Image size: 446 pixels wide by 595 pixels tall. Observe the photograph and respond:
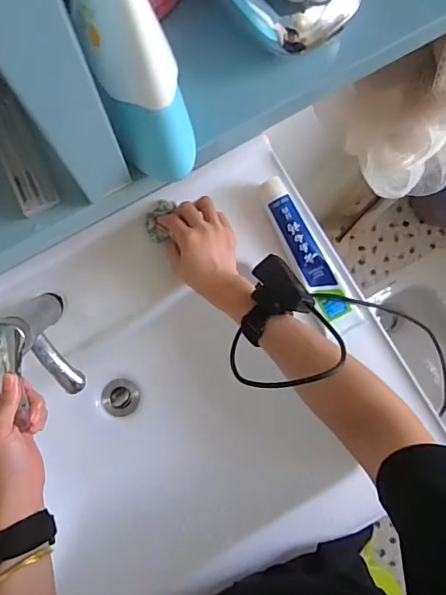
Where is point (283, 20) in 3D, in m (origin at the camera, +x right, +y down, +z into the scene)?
(0.022, -0.106, 0.178)

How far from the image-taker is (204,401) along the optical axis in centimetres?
68.4

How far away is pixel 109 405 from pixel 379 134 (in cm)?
55.7

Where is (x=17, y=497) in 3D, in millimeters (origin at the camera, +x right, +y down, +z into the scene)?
(-187, 181, 402)

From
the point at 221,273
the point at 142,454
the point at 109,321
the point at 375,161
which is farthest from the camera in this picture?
the point at 142,454

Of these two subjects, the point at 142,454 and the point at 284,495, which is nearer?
the point at 284,495

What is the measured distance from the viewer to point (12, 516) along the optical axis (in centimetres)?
39.5

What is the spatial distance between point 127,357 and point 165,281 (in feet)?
0.638

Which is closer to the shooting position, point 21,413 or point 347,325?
point 21,413

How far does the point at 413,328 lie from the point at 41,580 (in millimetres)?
1283

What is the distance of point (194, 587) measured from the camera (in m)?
0.569

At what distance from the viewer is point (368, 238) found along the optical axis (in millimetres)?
1462

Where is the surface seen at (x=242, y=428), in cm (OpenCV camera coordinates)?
(2.5, 18.4, 64.9)

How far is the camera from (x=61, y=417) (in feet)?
2.311

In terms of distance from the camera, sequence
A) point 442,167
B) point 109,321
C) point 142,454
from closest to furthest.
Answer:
point 442,167 → point 109,321 → point 142,454

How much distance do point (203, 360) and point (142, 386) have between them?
0.361 ft

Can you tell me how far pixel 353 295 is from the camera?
0.594 m

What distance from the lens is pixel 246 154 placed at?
601mm

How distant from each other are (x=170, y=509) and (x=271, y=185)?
45.8 centimetres

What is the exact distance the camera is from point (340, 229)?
4.573 feet

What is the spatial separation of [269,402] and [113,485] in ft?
0.856

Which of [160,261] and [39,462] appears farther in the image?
[160,261]

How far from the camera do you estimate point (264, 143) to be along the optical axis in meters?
0.605
